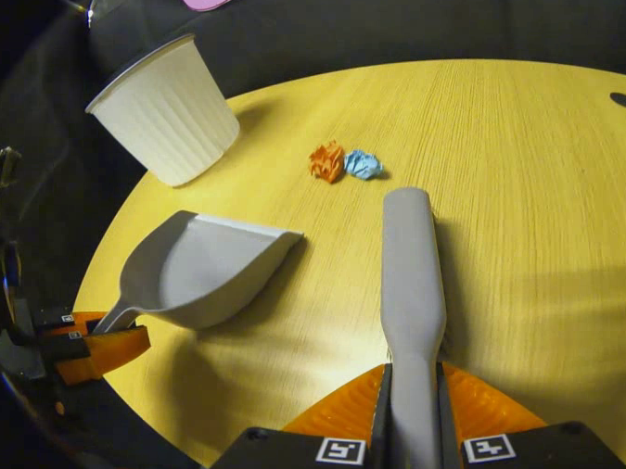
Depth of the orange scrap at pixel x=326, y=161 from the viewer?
I'd say 0.321 m.
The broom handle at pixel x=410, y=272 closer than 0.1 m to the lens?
no
